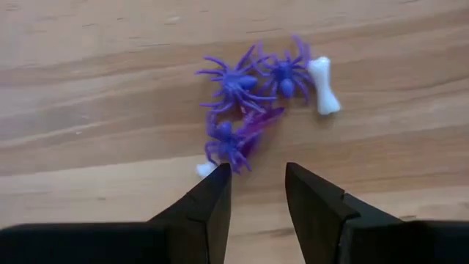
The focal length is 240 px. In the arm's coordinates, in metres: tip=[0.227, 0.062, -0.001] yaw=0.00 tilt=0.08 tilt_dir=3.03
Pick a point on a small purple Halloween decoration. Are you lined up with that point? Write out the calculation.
Small purple Halloween decoration: pixel (233, 145)
Spot straight below the gripper: (261, 160)
Error right in the image ≈ -0.014 m
Error up in the image ≈ 0.009 m
Image right, in the arm's axes = (cos(yaw), sin(yaw)) = (cos(0.00), sin(0.00)) = (1.000, 0.000)
Image up, in the arm's axes = (-sin(yaw), cos(yaw)) = (0.000, 1.000)
Move = error right × image right + error up × image up = -0.014 × (1.000, 0.000) + 0.009 × (0.000, 1.000) = (-0.014, 0.009) m
Goal = tip + move = (0.227, 0.062) + (-0.014, 0.009) = (0.213, 0.071) m
Distance to move = √((-0.014)² + 0.009²) = 0.017 m
Lined up (within 0.02 m)? 0.017 < 0.02, so yes
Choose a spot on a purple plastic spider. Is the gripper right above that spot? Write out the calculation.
Purple plastic spider: pixel (286, 73)
Spot straight below the gripper: (261, 160)
Error right in the image ≈ 0.009 m
Error up in the image ≈ 0.043 m
Image right, in the arm's axes = (cos(yaw), sin(yaw)) = (cos(0.00), sin(0.00)) = (1.000, 0.000)
Image up, in the arm's axes = (-sin(yaw), cos(yaw)) = (0.000, 1.000)
Move = error right × image right + error up × image up = 0.009 × (1.000, 0.000) + 0.043 × (0.000, 1.000) = (0.009, 0.043) m
Goal = tip + move = (0.227, 0.062) + (0.009, 0.043) = (0.236, 0.105) m
Distance to move = √(0.009² + 0.043²) = 0.044 m
Lined up (within 0.02 m)? 0.044 ≥ 0.02, so no
